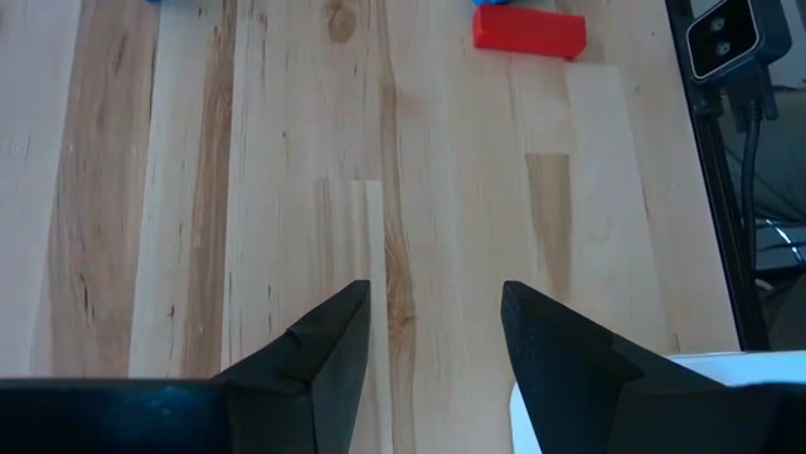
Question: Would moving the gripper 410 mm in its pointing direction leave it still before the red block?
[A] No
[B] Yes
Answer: A

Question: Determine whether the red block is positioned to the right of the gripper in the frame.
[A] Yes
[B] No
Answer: A

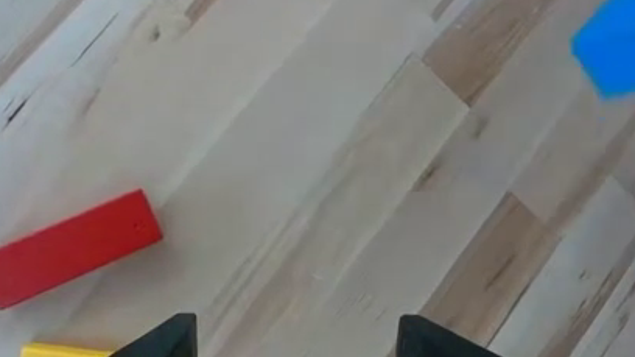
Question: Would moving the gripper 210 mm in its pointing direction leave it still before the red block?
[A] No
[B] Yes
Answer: A

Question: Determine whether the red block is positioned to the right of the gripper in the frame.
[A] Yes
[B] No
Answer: B

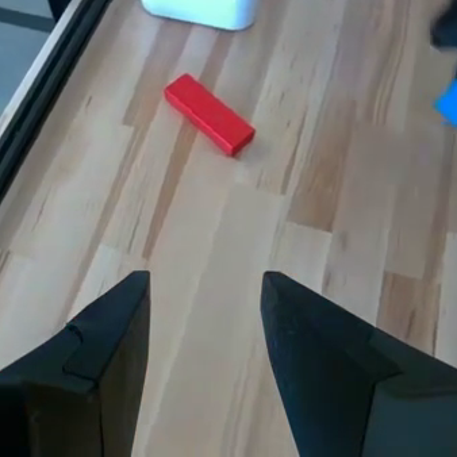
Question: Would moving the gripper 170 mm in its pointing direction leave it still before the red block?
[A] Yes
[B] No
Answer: A

